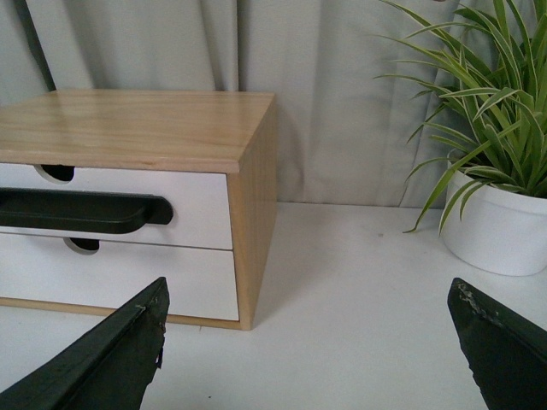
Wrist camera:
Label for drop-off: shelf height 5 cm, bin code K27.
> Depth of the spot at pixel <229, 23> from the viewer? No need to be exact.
Around 471 millimeters.
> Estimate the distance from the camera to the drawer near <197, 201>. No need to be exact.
Around 300 millimeters.
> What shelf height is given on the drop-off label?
The shelf height given is 5 cm.
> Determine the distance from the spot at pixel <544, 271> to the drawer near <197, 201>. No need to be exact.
Around 498 millimeters.
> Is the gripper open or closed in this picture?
The gripper is open, with its two black fingers spread wide apart.
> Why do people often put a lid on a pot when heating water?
A lid traps heat and steam, so the water boils faster.
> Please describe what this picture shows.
A small wooden cabinet with white drawer fronts sits on a white surface in front of a pale curtain, with a leafy green plant in a white pot to the right and two black gripper fingers in the foreground.
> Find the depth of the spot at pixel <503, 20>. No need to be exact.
Around 425 millimeters.
